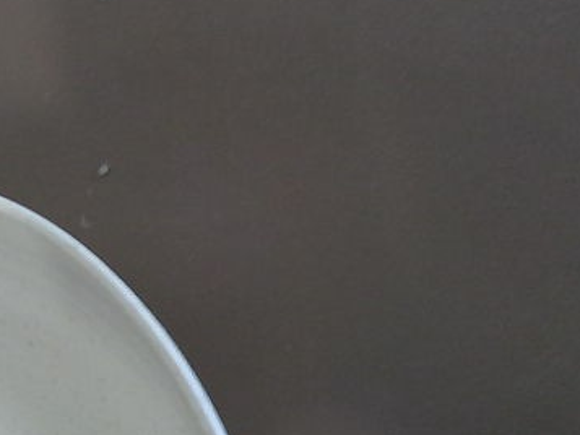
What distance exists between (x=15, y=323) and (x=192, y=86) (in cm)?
8.2

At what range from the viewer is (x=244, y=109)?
0.209 meters

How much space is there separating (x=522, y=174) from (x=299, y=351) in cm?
7.3

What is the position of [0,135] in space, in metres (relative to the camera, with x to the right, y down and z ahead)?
(-0.090, -0.026, 0.226)

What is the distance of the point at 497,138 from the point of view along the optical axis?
19.4cm

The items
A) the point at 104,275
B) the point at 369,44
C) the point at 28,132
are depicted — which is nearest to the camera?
the point at 104,275

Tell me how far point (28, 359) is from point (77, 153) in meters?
0.067

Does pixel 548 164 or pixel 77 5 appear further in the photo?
pixel 77 5

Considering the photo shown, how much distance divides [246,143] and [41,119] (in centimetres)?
6.6

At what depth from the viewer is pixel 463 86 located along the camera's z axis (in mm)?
196

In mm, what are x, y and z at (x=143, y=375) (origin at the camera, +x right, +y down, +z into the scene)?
(-35, 38, 176)

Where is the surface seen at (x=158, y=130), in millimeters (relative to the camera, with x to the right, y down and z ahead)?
(-38, -25, 215)

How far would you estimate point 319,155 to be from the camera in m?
0.204

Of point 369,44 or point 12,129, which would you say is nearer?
point 369,44

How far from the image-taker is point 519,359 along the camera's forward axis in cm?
19.3

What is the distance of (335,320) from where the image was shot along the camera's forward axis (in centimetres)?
20.3

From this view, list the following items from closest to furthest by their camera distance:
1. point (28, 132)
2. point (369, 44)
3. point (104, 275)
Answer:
point (104, 275) < point (369, 44) < point (28, 132)

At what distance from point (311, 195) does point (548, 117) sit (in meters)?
0.061

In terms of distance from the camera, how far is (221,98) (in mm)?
210

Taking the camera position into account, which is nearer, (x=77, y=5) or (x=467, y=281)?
(x=467, y=281)

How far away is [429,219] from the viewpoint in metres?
0.198

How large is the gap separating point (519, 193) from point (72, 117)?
12.7 cm

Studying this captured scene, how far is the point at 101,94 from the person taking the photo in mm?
218
